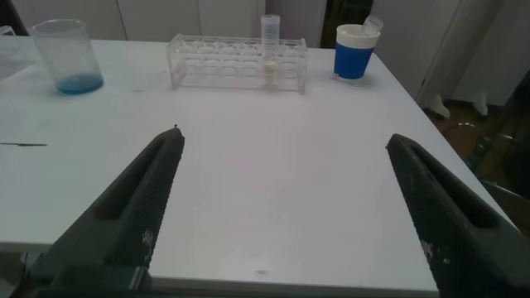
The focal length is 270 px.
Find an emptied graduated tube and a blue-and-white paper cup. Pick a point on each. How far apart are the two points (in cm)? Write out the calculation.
Emptied graduated tube: pixel (269, 19), depth ~ 42.5 cm
Blue-and-white paper cup: pixel (356, 44), depth ~ 47.2 cm
Difference in the image plane ~ 15.6 cm
Depth difference = 47.2 - 42.5 = 4.7 cm
Straight-line distance = sqrt(difference in the image plane**2 + depth difference**2) = sqrt(15.6**2 + 4.7**2) = 16.3 cm
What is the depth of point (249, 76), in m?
0.498
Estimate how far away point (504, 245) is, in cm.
6.8
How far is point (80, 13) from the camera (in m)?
1.261
